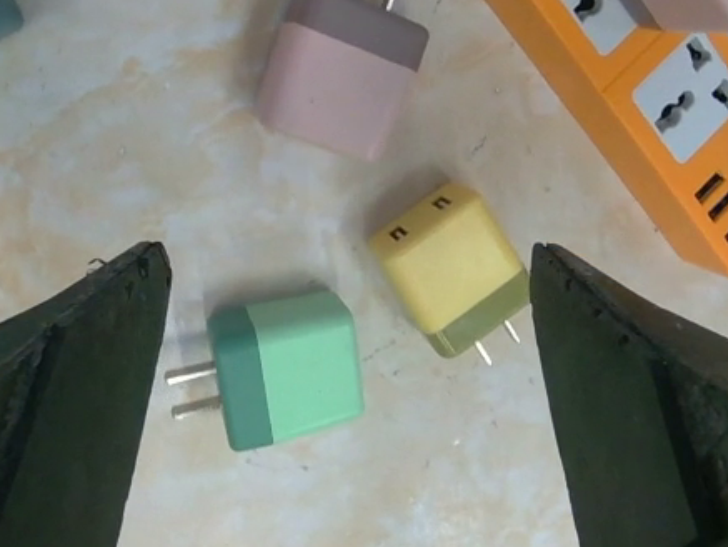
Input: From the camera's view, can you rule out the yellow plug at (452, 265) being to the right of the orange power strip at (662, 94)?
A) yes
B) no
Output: A
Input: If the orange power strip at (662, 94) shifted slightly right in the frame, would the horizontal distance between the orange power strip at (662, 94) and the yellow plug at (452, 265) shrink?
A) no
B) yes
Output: A
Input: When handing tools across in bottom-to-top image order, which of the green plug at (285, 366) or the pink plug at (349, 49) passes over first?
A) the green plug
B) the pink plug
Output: A
